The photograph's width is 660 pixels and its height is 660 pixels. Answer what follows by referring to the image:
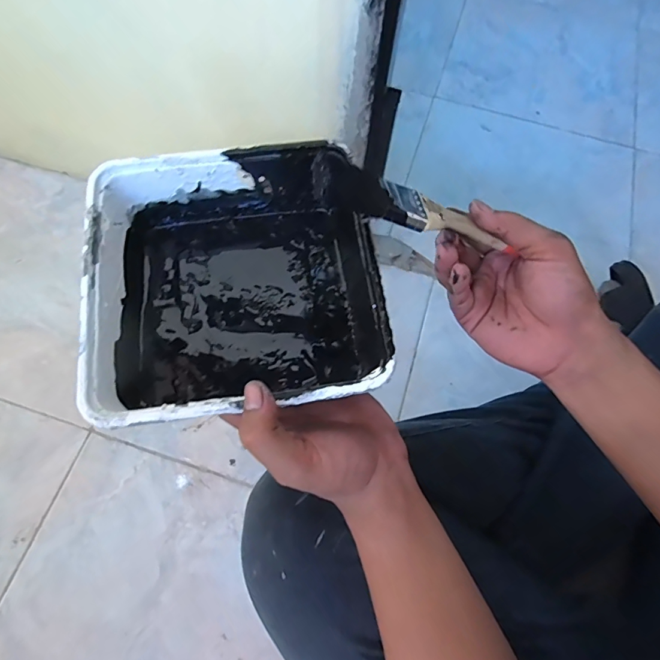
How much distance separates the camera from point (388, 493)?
0.28 metres

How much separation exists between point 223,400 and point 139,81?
49.3 centimetres

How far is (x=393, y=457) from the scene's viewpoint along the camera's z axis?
29.7cm

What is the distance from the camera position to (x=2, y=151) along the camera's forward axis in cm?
73.8

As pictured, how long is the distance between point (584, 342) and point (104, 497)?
0.56m

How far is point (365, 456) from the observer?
0.912 ft

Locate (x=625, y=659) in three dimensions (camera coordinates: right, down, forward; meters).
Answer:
(0.241, 0.269, 0.349)

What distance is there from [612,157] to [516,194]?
0.23 meters

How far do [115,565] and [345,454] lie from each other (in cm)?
42.0

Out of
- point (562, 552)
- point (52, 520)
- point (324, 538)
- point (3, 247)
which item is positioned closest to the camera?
point (324, 538)

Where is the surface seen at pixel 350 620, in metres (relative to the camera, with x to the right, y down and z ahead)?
(0.015, 0.212, 0.313)

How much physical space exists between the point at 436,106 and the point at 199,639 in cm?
94.4

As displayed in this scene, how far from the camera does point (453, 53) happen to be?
911 millimetres

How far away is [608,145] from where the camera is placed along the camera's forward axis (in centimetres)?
81.3

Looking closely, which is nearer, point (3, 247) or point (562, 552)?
point (562, 552)

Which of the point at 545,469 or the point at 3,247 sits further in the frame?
the point at 3,247

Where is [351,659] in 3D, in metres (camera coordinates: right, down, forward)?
(0.016, 0.241, 0.313)

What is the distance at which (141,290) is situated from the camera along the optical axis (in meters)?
0.35

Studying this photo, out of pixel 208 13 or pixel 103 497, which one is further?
pixel 103 497

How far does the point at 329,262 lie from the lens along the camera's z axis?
36.6cm

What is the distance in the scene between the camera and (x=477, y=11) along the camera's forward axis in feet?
3.14

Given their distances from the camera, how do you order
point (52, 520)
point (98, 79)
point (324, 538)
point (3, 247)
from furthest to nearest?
point (3, 247) → point (98, 79) → point (52, 520) → point (324, 538)

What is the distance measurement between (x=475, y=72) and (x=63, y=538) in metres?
1.07
